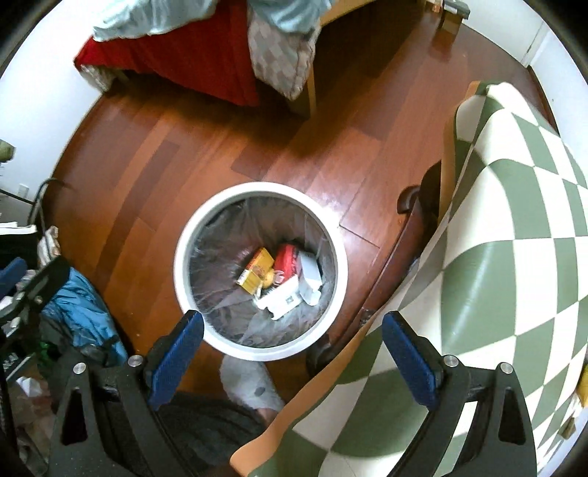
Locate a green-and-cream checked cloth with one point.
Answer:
(496,257)

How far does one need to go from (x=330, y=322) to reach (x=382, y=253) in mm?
339

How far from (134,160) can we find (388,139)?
956 millimetres

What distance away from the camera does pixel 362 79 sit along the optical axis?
64.8cm

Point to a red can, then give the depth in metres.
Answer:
(287, 261), 0.509 metres

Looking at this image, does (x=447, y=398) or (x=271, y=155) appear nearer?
(x=447, y=398)

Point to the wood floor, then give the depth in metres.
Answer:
(184, 154), 0.678 metres

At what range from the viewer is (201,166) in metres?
0.66

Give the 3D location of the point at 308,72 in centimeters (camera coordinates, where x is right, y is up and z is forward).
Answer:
(3.6, 40.2, 39.9)

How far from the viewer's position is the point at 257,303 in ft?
1.68

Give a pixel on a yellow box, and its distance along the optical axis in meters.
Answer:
(255,275), 0.504 meters

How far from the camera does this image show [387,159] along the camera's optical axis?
59.0 centimetres

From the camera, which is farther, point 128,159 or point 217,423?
point 128,159

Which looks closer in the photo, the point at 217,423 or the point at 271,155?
the point at 217,423

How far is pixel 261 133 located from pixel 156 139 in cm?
46.1

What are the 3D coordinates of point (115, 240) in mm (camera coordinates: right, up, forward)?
(-665, 34, 665)

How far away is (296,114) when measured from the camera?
64.8cm

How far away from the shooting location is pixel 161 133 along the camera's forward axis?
715mm

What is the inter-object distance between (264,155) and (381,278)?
0.47 metres

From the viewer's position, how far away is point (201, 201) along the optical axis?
0.64m

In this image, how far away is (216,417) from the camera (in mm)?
302
